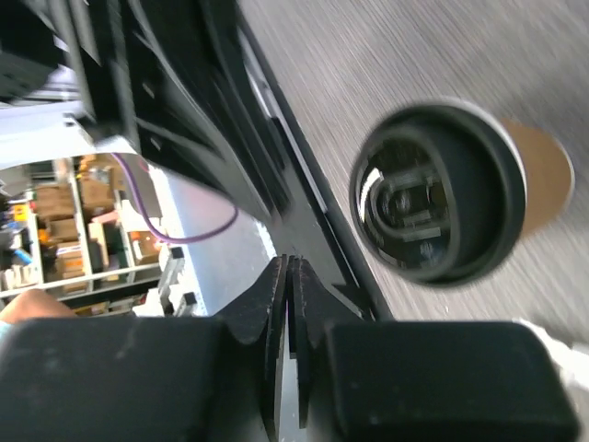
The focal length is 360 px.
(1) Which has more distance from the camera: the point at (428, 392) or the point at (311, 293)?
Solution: point at (311, 293)
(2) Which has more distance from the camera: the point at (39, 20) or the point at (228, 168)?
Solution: point at (39, 20)
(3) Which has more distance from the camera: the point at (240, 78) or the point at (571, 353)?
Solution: point at (571, 353)
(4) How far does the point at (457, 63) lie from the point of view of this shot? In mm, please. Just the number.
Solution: 244
